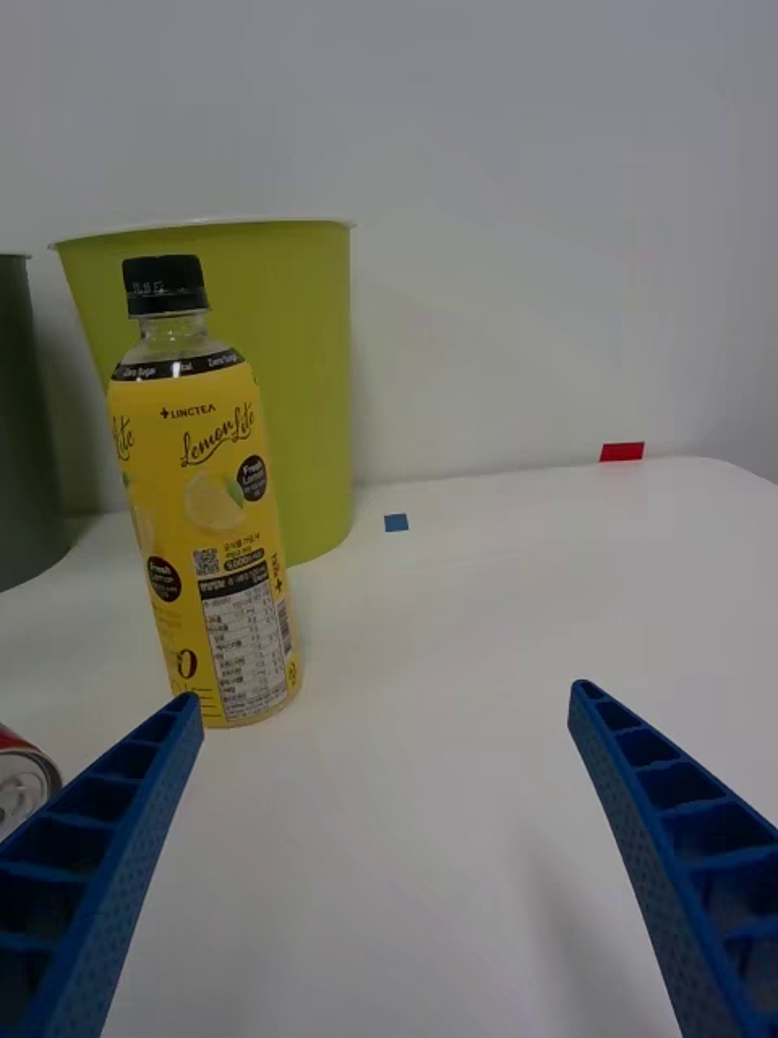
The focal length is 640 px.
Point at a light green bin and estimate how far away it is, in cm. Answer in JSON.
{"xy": [287, 300], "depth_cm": 40.2}
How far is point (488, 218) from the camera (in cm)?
54.7
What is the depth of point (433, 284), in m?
0.57
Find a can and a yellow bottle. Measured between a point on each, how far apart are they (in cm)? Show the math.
Can: pixel (25, 780), depth ≈ 23.1 cm
Yellow bottle: pixel (187, 427), depth ≈ 24.6 cm
Gap across the image ≈ 14.3 cm
Depth gap = 24.6 − 23.1 = 1.5 cm
Straight-line distance = √(gap across the image² + depth gap²) = √(14.3² + 1.5²) = 14.4 cm
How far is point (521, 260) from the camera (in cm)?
56.4
